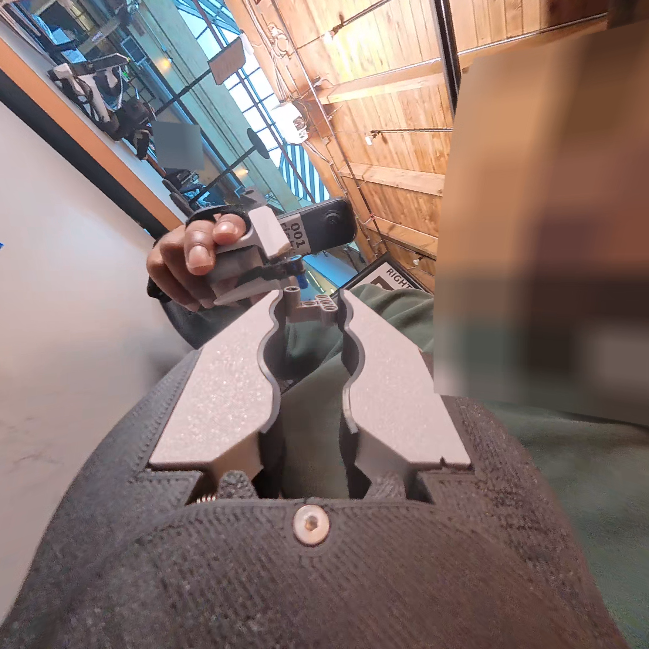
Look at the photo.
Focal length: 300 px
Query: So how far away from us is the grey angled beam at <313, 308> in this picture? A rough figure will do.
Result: 14 centimeters.
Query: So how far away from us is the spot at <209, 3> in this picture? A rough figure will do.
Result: 444 centimeters.
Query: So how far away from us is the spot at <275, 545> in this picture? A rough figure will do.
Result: 5 centimeters.
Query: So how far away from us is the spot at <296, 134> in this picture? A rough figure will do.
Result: 487 centimeters.
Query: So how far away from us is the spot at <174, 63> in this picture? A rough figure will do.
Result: 470 centimeters.
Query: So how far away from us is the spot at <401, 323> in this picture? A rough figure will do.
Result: 39 centimeters.
